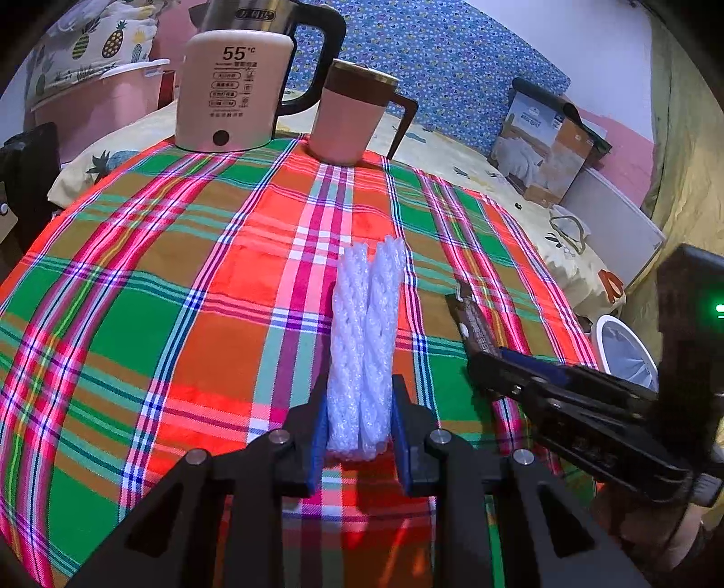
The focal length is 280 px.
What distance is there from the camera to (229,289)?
147 millimetres

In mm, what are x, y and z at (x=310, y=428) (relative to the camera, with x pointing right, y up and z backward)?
(-16, -37, -84)

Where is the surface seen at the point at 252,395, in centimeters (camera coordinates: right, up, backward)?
(-4.8, -3.8, -11.5)

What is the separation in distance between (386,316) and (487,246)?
23.5cm

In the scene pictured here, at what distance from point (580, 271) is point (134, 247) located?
102.7cm

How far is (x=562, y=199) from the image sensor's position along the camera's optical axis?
1.145 m

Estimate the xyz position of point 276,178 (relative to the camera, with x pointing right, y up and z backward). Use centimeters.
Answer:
(-8.1, 13.1, -24.4)

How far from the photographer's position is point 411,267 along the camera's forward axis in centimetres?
21.6

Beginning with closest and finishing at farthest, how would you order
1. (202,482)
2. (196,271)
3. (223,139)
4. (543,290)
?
(202,482)
(196,271)
(223,139)
(543,290)

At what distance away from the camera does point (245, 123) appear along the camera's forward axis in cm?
25.3

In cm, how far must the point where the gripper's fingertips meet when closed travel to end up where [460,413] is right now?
6.4

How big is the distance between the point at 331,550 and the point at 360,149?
0.386 m

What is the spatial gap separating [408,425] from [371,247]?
0.158m

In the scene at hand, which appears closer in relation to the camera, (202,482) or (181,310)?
(202,482)

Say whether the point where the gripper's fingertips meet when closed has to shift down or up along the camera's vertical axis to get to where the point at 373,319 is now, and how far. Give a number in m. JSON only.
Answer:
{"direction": "up", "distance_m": 0.032}

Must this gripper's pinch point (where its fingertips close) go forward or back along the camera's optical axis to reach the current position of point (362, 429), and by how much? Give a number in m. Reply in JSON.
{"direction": "back", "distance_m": 0.033}

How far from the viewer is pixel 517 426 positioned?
0.149m

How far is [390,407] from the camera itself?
0.335 ft

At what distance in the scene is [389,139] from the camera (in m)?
0.825

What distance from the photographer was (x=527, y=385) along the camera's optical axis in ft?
0.382

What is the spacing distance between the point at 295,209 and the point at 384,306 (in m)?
0.139

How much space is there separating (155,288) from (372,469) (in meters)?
0.148

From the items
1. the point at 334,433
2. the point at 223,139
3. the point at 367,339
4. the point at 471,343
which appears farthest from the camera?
the point at 223,139

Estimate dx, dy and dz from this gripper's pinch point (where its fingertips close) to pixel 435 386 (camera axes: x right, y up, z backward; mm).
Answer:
(44, -8, -21)

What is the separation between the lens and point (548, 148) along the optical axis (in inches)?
34.41

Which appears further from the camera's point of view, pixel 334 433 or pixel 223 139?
pixel 223 139

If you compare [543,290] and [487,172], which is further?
[487,172]
